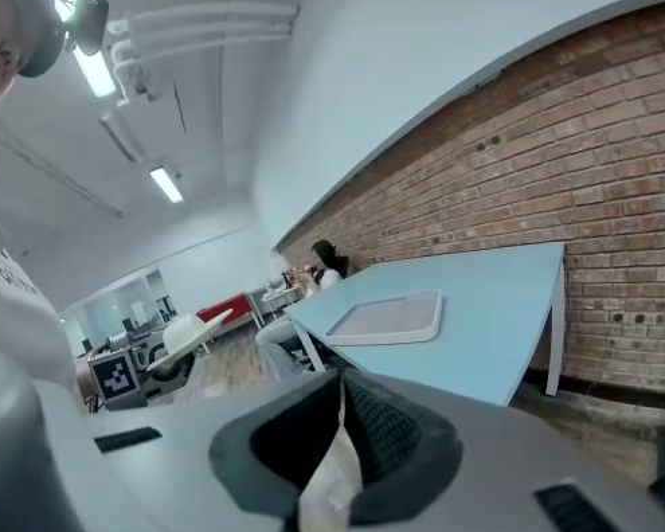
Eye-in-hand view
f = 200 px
Query: What is the depth value of the plate at (386, 317)? Answer in a sentence.
Result: It's roughly 55.1 centimeters from the lens.
Query: How far off is the point at (496, 190) from whoever took this picture? Tell me briefly.
Result: Somewhere near 65.6 centimeters.
Query: Report the point-to-point distance between the point at (468, 113) and the plate at (386, 317). Tell me briefly.
Result: Around 87.9 centimeters, point to point.
Query: What distance separates the point at (255, 128) from the point at (496, 190)? Answer in a sentence.
Result: The distance is about 289.0 centimeters.
Query: Identify the one closer to the camera: the point at (216, 96) or the point at (517, 247). Tell me briefly.
Result: the point at (517, 247)
Query: Estimate depth: the point at (417, 98). Tell me briefly.
Result: Roughly 66.2 centimeters from the viewpoint.
Query: The point at (417, 98) and the point at (517, 247): distance? Answer in a sentence.
Result: The distance is about 74.0 centimeters.
Query: In this image, is the point at (255, 128) over 400 centimeters away from the camera?
Result: No.
